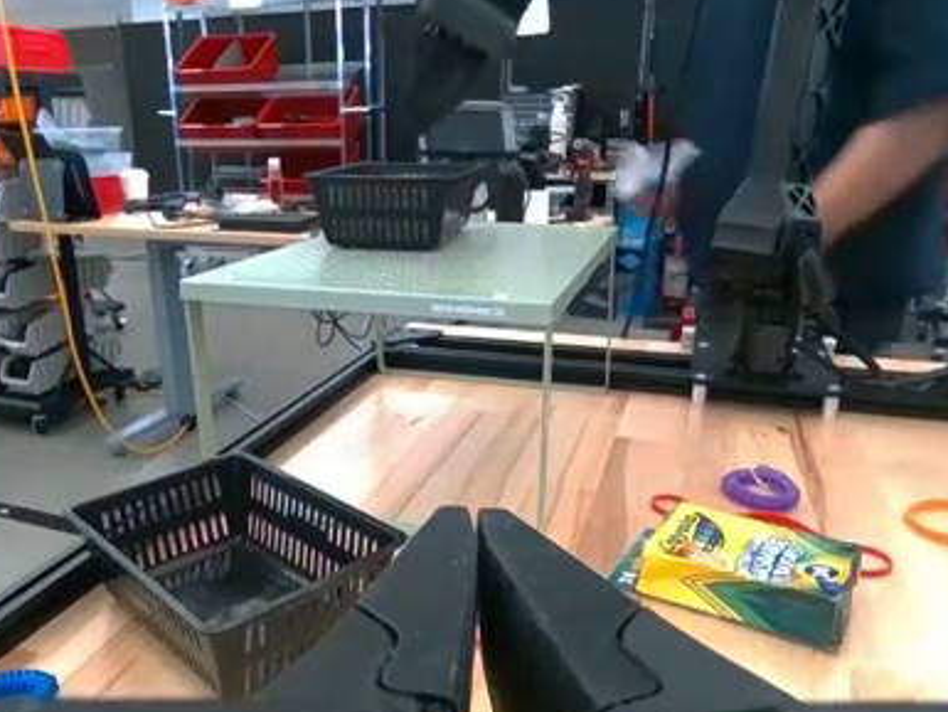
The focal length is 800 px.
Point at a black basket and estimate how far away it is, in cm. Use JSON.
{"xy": [390, 205], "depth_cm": 61.4}
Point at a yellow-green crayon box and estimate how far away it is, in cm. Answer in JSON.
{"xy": [752, 572], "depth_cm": 40.5}
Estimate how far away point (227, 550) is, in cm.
48.1
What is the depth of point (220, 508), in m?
0.481
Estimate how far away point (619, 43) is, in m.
3.677
